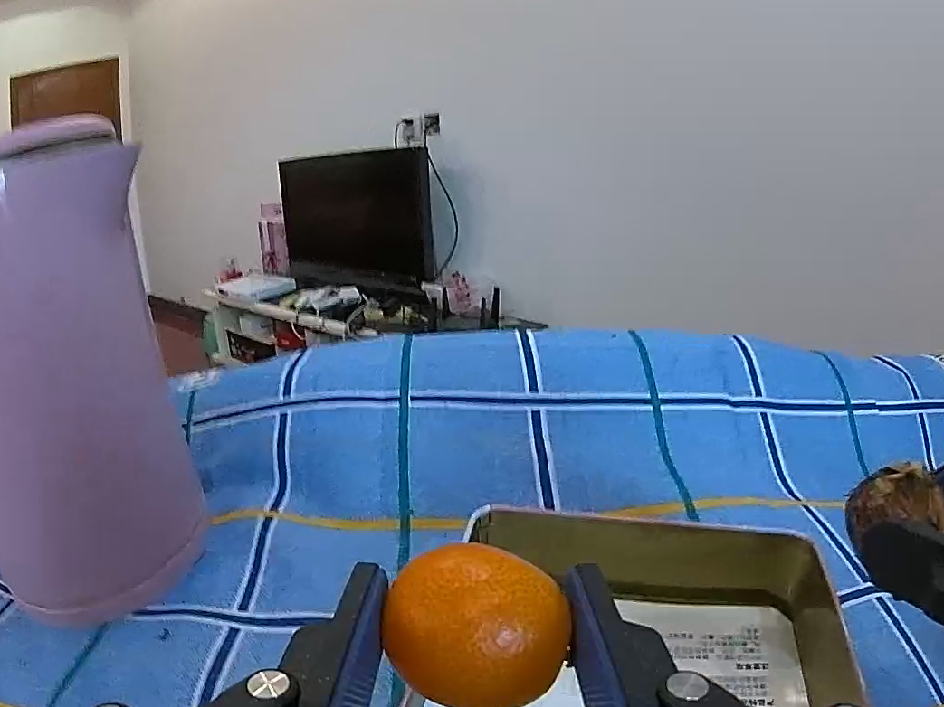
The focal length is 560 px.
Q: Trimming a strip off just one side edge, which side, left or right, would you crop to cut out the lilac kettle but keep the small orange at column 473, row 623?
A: left
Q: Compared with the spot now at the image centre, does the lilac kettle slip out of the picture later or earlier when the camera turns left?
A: later
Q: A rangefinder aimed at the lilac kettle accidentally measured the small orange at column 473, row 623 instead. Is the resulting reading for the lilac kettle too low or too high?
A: too low
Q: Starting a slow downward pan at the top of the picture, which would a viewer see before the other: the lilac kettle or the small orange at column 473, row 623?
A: the lilac kettle
